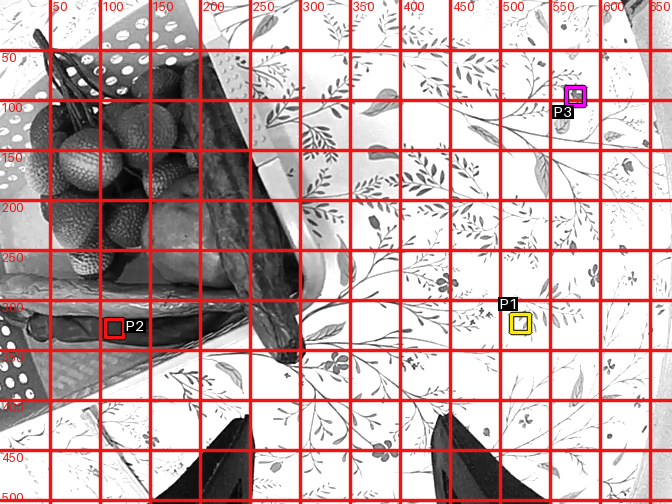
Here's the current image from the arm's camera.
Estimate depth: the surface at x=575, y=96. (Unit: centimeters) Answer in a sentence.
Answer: Along the camera's viewing axis, the surface at x=575, y=96 is 23.9 cm out.
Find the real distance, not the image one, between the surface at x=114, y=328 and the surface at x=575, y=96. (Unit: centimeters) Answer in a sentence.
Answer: The estimated distance from the surface at x=575, y=96 to the surface at x=114, y=328 is 40.2 cm.
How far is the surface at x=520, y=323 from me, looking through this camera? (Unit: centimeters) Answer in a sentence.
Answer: The z-distance from the camera to the surface at x=520, y=323 is 22.9 cm.
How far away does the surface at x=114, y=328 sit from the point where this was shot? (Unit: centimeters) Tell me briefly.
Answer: The scene depth at the surface at x=114, y=328 is 21.0 cm.
